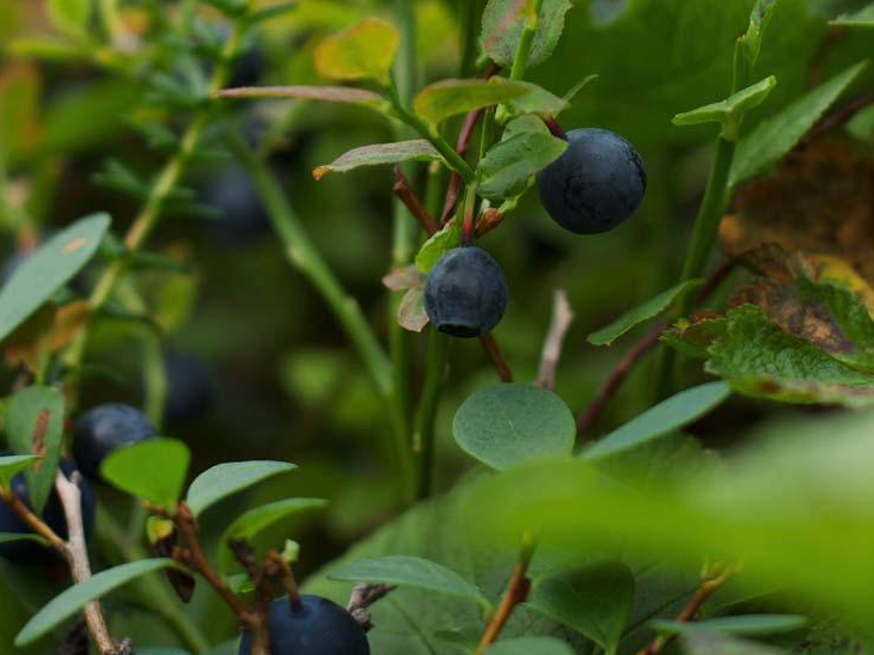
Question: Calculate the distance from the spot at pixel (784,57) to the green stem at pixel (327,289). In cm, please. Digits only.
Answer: 3.9

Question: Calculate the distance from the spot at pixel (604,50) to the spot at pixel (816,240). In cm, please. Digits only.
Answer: 2.2

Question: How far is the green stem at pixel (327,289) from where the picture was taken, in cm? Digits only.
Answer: 18.2

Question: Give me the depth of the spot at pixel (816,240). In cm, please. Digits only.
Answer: 16.9

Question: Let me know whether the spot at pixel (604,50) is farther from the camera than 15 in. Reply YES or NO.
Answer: NO

